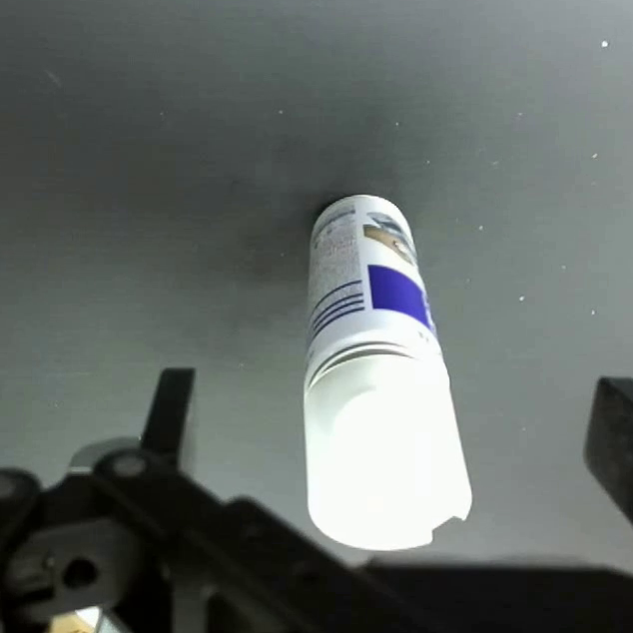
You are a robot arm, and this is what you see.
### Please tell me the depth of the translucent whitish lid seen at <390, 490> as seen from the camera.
0.278 m

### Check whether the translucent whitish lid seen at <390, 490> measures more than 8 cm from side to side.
no

